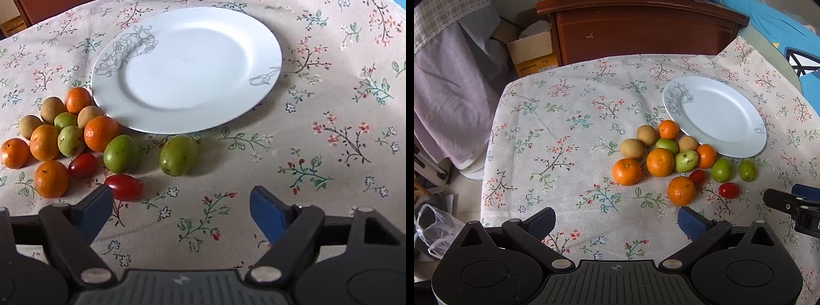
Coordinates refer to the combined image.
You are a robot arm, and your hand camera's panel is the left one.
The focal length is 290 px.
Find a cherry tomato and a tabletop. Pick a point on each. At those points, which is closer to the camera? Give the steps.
Cherry tomato: pixel (124, 186), depth ≈ 21.7 cm
Tabletop: pixel (359, 102), depth ≈ 24.1 cm
Depths: 21.7 < 24.1
Answer: cherry tomato
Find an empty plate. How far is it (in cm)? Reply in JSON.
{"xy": [262, 79], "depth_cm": 26.5}
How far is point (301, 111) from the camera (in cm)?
24.8
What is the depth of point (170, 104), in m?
0.277
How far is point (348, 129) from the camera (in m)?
0.226
